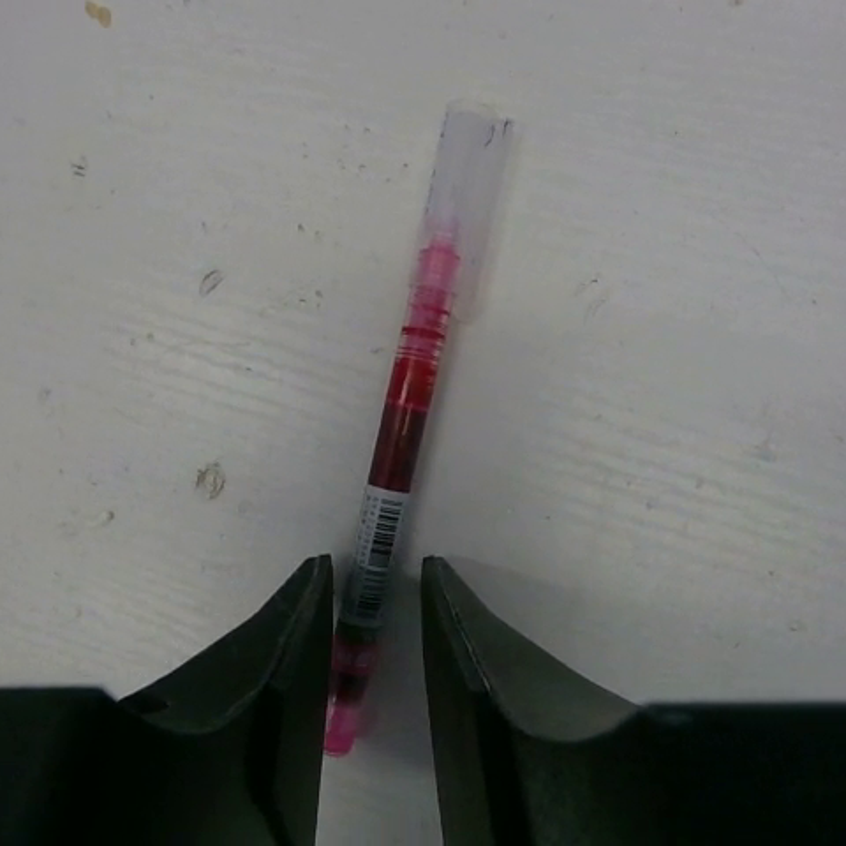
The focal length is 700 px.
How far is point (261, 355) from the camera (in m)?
0.157
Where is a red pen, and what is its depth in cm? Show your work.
Pixel: (474, 145)
Endpoints: (335, 753), (482, 108)
Span in pixels = √((482 − 335)² + (753 − 108)²) = 662 px
Physical span ≈ 14.4 cm
Depth = focal length × physical span ÷ span in pixels = 700 × 14.4 ÷ 662 = 15.2 cm
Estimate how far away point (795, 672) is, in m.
0.142
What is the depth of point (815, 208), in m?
0.142
